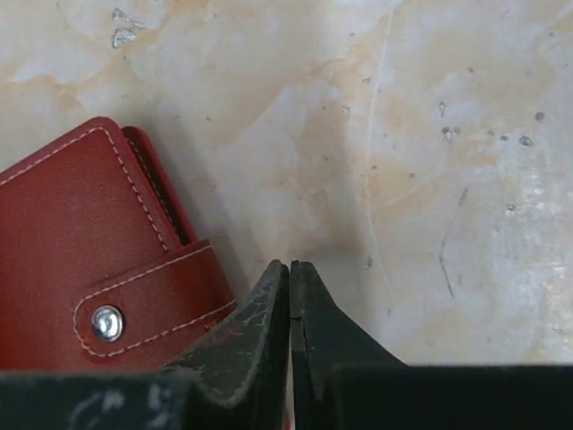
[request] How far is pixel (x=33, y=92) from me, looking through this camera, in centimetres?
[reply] 17.3 centimetres.
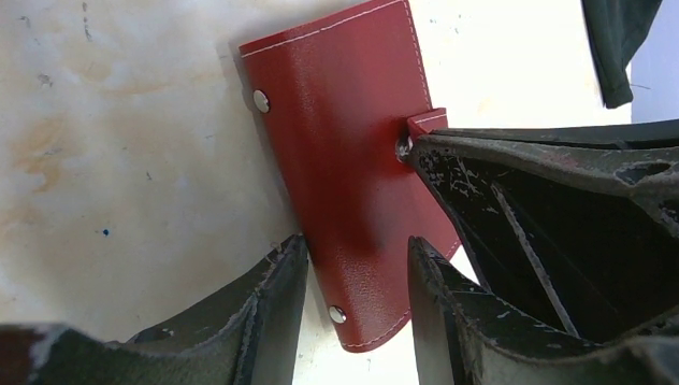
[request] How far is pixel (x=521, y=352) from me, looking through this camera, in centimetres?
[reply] 6.1 centimetres.
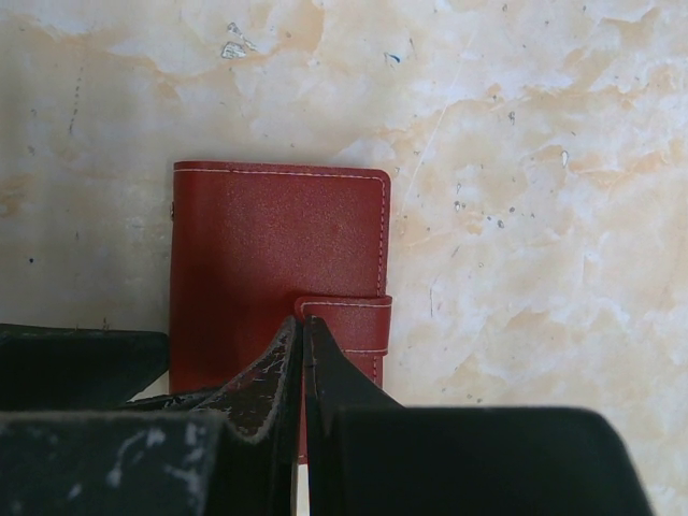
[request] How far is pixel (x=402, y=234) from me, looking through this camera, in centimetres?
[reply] 18.4 centimetres.
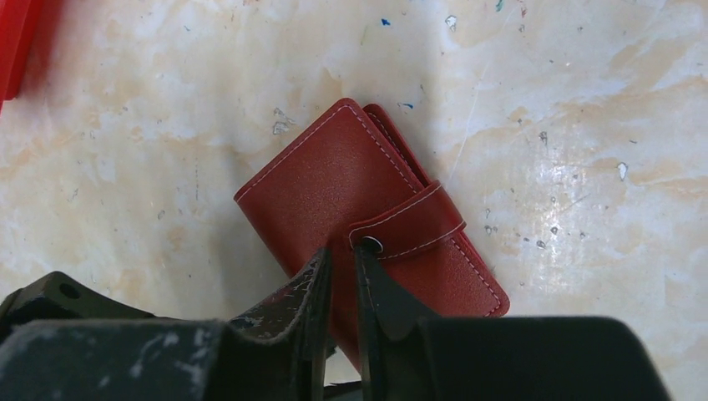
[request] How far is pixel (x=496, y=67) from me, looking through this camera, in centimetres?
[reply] 13.8 centimetres.
